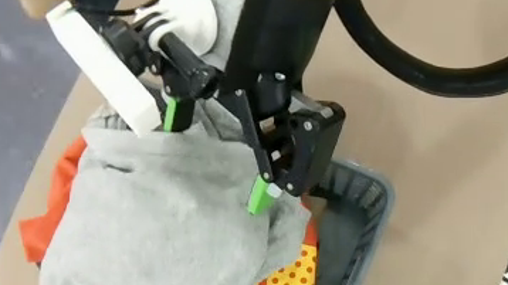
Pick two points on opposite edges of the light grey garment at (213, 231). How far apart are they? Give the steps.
Real size ≈ 19.7 cm
Edges: (72, 188), (296, 257)
Size in pixels = sqrt((296 - 72)^2 + (257 - 188)^2) = 234 px
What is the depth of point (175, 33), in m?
0.240
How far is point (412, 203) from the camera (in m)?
0.575
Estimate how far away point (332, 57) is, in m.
0.620
